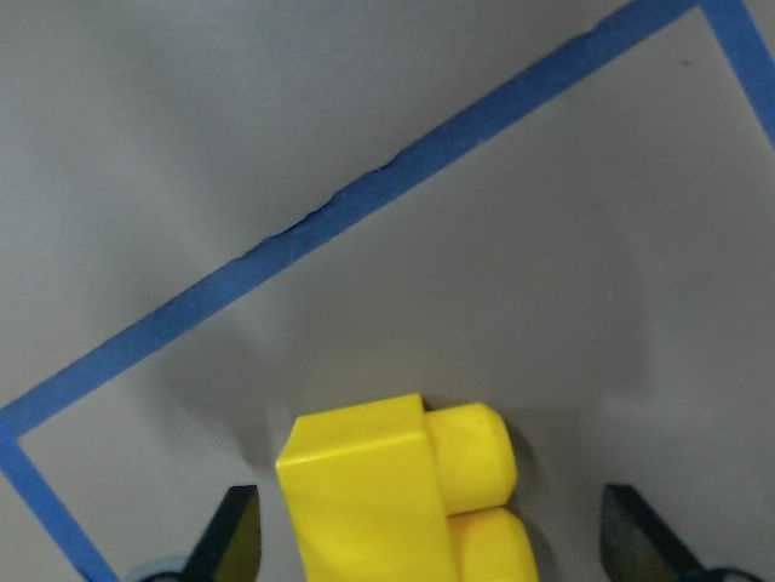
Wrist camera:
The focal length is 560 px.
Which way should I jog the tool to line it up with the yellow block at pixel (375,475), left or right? left
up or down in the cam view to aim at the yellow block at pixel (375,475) up
